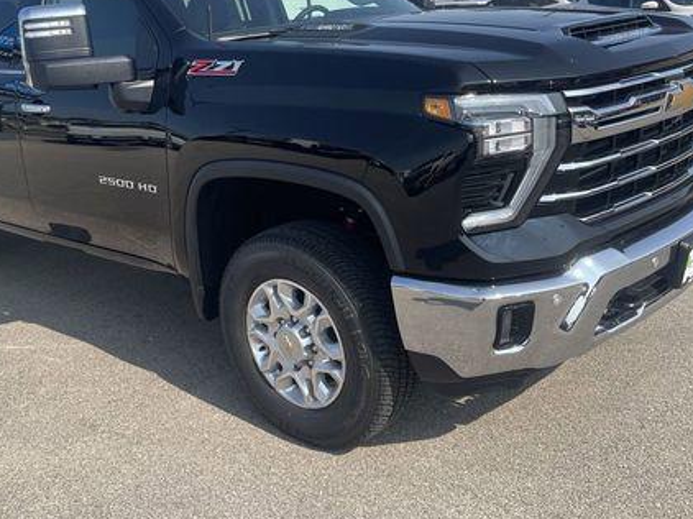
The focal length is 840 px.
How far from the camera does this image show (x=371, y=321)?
116 inches

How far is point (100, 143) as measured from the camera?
3668 mm

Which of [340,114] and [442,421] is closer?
[340,114]

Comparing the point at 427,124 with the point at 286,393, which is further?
the point at 286,393

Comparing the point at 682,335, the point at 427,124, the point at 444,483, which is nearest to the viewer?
the point at 427,124

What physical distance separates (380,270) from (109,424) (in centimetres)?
142

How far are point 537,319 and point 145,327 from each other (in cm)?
256

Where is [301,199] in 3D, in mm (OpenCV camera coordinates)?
(-182, -241, 3353)

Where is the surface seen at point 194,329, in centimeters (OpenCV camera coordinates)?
(-83, 38, 453)

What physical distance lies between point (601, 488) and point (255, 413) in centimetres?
139

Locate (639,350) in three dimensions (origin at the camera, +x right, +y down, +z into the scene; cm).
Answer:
(132, 41, 396)

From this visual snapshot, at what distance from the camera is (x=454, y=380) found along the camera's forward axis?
2849 millimetres

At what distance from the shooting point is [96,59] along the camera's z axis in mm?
3150

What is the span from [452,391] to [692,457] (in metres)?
0.90

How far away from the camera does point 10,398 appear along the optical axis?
3.84 meters

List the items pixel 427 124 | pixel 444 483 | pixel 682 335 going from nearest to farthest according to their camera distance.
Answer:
pixel 427 124, pixel 444 483, pixel 682 335

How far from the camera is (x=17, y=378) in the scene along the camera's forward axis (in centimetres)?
404

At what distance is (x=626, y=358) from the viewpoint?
3.88m

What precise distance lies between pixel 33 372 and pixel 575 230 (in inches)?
108

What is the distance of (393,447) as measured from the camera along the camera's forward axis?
10.8 feet

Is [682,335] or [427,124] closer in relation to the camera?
[427,124]

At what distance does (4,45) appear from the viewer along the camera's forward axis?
431 centimetres

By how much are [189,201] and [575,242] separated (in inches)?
58.7
